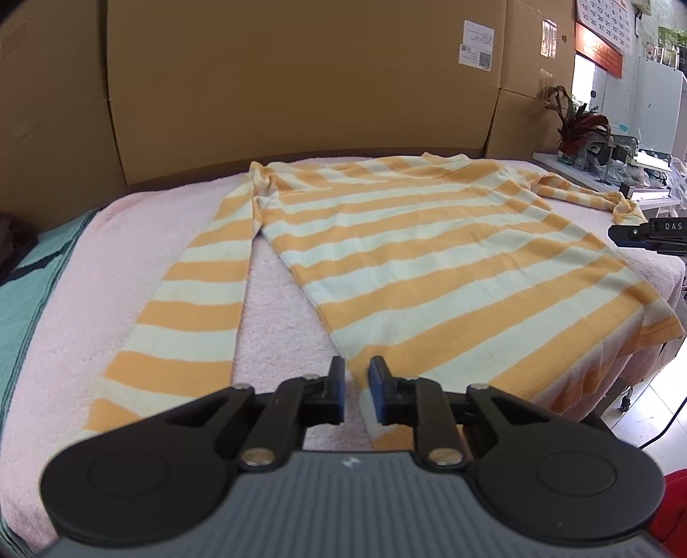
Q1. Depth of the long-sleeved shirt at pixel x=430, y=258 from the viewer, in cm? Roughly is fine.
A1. I'd say 27 cm.

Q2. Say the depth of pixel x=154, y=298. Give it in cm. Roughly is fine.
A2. 21 cm from the camera.

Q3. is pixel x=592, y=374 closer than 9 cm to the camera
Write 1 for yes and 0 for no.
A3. 0

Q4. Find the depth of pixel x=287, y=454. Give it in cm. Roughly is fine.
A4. 6 cm, roughly.

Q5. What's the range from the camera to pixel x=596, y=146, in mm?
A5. Pixel x=596, y=146 sits about 540 mm away.

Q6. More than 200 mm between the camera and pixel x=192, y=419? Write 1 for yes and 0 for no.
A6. 0

